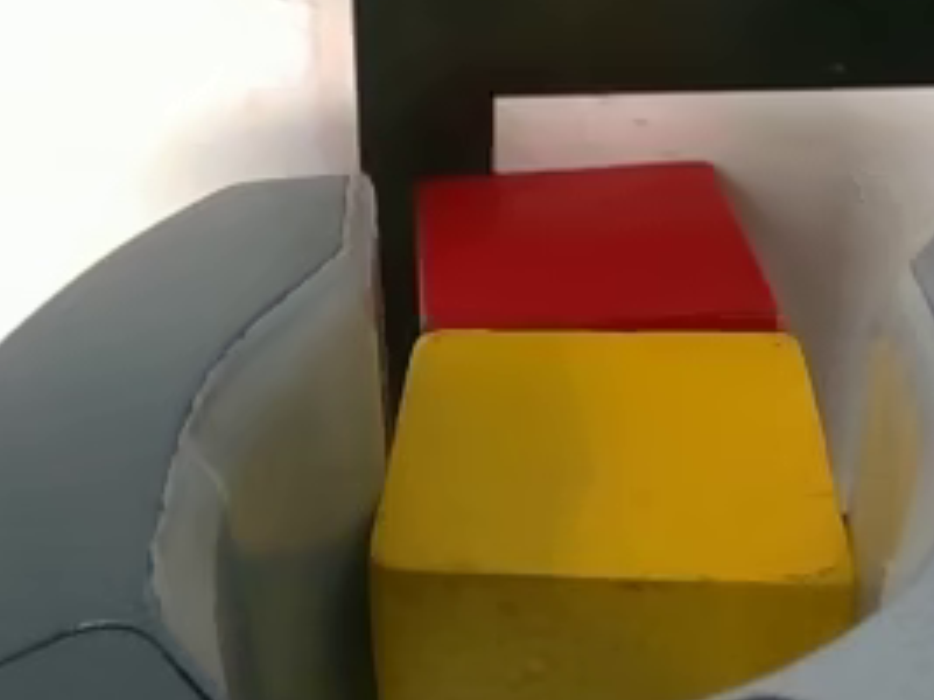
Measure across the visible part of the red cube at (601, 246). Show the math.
Physical size ~ 4.0 cm
Opposite edges: (418, 246), (750, 246)
Apparent size = 750 - 418 = 332 px
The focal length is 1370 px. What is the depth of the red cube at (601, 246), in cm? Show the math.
Depth = focal length * physical size / apparent size = 1370 * 4.0 / 332 = 16.5 cm
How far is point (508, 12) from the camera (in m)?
0.174
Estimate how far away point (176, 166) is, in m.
0.186
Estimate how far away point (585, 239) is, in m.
0.168
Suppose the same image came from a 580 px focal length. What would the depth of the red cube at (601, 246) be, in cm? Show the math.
Depth = focal length * physical size / apparent size = 580 * 4.0 / 332 = 7.0 cm
